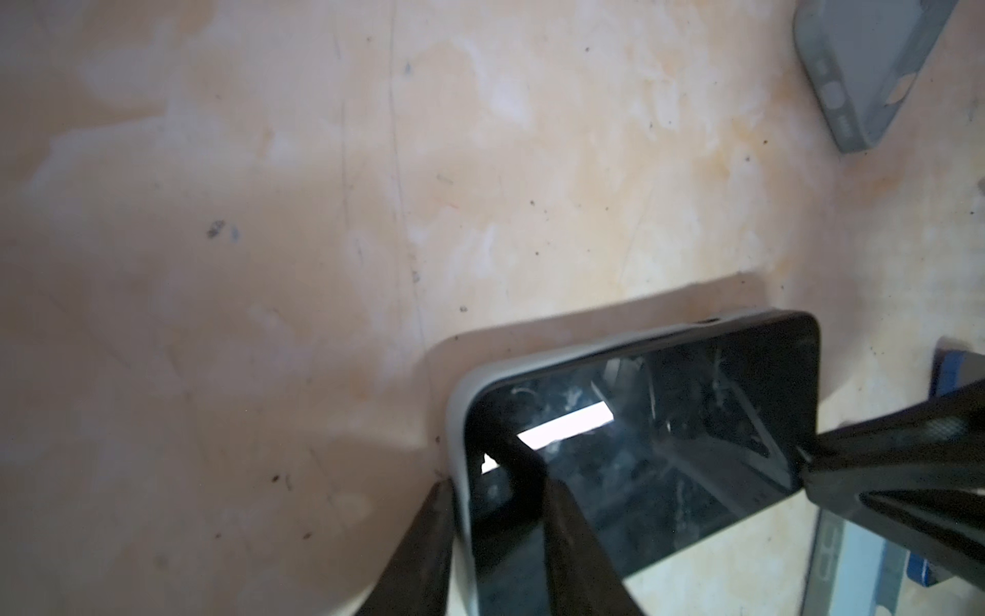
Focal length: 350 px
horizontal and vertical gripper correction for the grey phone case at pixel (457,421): left 10 mm; up 24 mm
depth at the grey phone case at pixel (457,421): 88 mm
